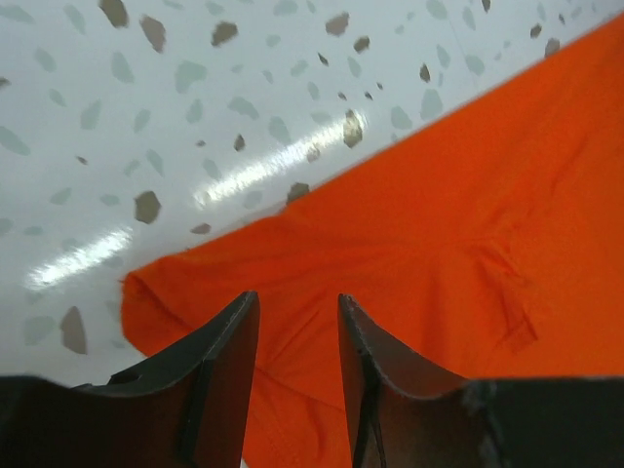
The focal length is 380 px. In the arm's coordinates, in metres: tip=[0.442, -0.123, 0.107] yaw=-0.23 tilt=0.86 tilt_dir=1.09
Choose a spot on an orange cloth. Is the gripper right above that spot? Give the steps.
Orange cloth: at (475, 236)
Where the gripper would land: (262, 274)
Offset right in the picture ~ 0.161 m
Offset up in the picture ~ 0.023 m
Picture right, in the arm's axes = (cos(yaw), sin(yaw)) = (cos(-0.23), sin(-0.23)) = (0.974, -0.228)
Picture up, in the arm's axes = (-sin(yaw), cos(yaw)) = (0.228, 0.974)
Move = offset right * picture right + offset up * picture up = 0.161 * (0.974, -0.228) + 0.023 * (0.228, 0.974) = (0.162, -0.014) m
New position = tip + move = (0.442, -0.123) + (0.162, -0.014) = (0.604, -0.137) m
Length of the move = sqrt(0.162**2 + (-0.014)**2) = 0.163 m
Lined up (within 0.02 m)? 0.163 >= 0.02, so no
